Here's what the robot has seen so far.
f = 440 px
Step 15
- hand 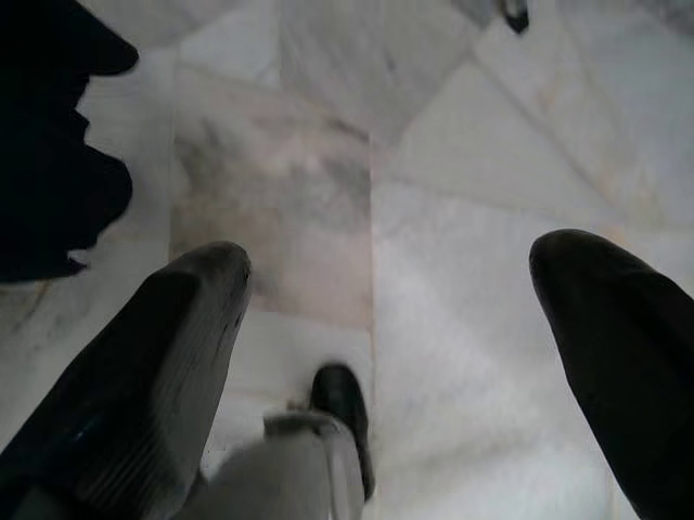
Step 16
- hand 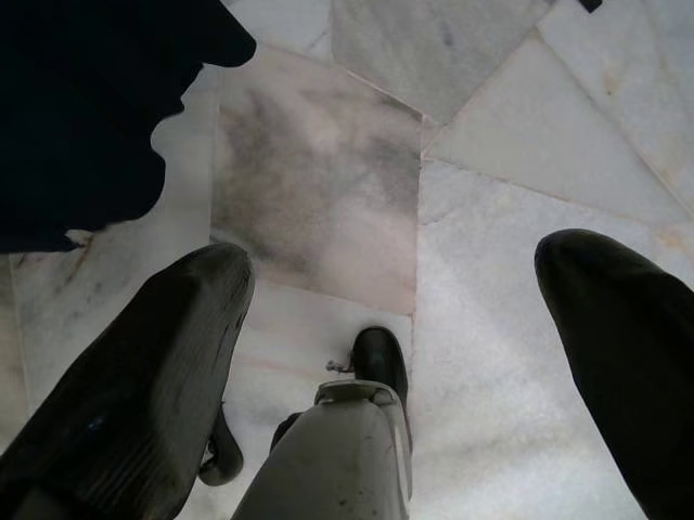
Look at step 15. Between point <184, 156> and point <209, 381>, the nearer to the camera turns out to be point <209, 381>.
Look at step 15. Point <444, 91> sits 67.1 centimetres from the camera.
